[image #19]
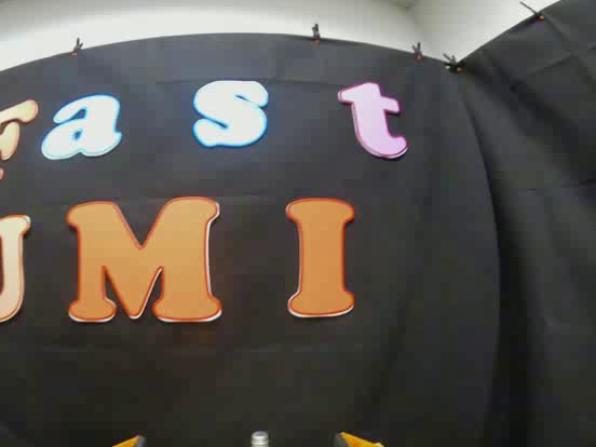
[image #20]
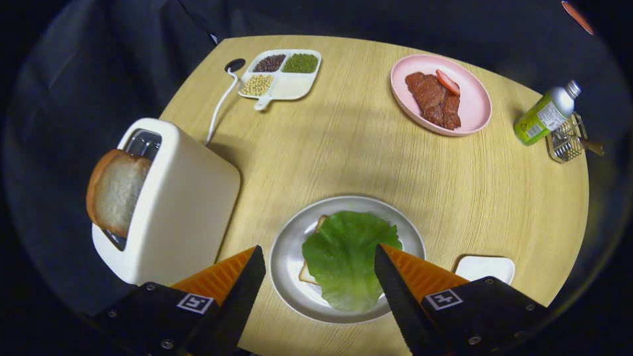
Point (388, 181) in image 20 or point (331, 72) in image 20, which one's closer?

Point (388, 181) in image 20

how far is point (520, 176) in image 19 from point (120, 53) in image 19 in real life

1.278 meters

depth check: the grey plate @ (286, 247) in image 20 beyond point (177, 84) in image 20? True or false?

False

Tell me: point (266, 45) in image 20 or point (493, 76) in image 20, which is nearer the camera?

Point (493, 76) in image 20

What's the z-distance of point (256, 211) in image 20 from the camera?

0.324 meters

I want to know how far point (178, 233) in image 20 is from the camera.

0.208 meters

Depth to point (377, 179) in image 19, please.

0.945 meters

